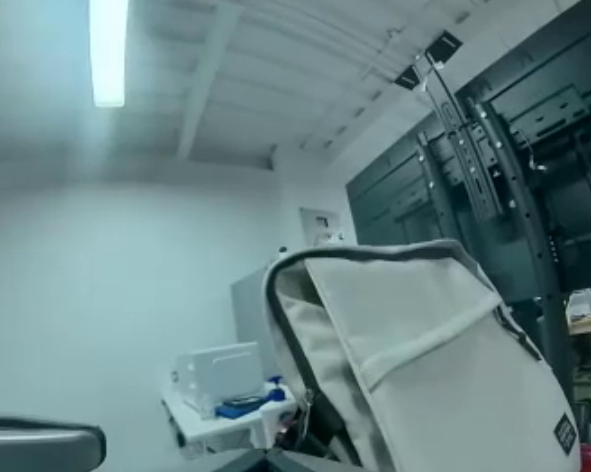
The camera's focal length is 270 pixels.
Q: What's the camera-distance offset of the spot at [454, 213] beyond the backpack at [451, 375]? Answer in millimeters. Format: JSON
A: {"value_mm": 606}
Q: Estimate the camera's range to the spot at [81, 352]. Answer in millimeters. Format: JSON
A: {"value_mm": 1505}
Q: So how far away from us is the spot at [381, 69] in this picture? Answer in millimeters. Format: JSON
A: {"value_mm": 2396}
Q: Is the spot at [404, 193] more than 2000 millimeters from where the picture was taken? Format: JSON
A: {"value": false}
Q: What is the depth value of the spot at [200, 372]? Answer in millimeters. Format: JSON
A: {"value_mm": 972}
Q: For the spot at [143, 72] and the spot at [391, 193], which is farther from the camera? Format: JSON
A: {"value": "spot at [143, 72]"}
